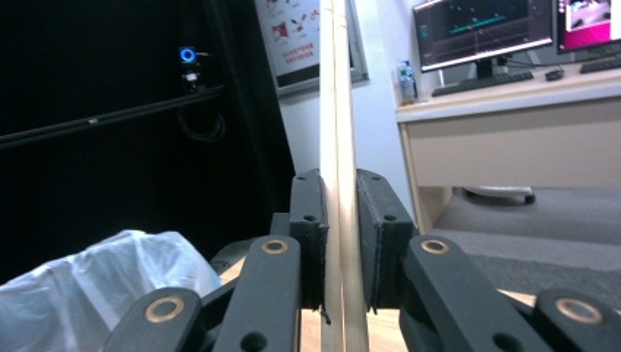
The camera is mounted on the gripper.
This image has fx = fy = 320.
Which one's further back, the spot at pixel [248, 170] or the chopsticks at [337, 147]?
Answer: spot at pixel [248, 170]
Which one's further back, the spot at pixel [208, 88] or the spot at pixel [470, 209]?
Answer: spot at pixel [470, 209]
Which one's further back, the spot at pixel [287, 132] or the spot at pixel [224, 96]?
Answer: spot at pixel [287, 132]
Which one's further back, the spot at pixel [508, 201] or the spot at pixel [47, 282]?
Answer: spot at pixel [508, 201]
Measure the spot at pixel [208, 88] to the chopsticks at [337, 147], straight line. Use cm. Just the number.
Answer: 166
